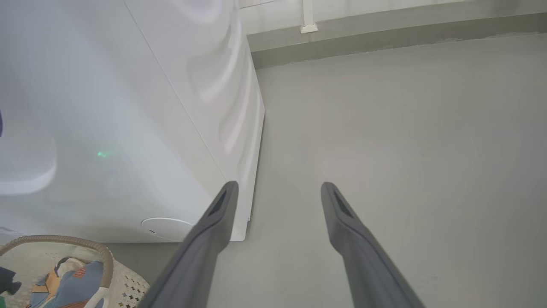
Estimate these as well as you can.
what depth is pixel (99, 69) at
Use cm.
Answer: 13.5 cm.
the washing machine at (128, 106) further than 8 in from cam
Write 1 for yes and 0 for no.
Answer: 0
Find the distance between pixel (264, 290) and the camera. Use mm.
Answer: 326 mm.
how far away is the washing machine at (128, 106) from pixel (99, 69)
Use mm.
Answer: 30 mm.
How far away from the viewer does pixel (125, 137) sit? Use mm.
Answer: 181 mm.
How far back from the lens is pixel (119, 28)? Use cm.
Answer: 14.0 cm.
